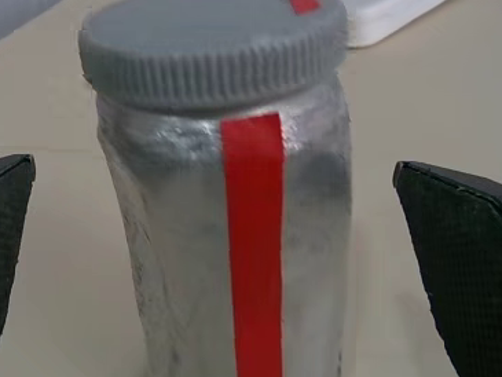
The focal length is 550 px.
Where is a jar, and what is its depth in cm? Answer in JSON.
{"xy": [224, 139], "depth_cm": 8.2}
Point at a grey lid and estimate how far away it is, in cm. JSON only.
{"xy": [200, 47], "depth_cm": 7.7}
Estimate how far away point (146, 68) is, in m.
0.080
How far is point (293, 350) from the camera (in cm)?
11.1
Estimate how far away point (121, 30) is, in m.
0.091
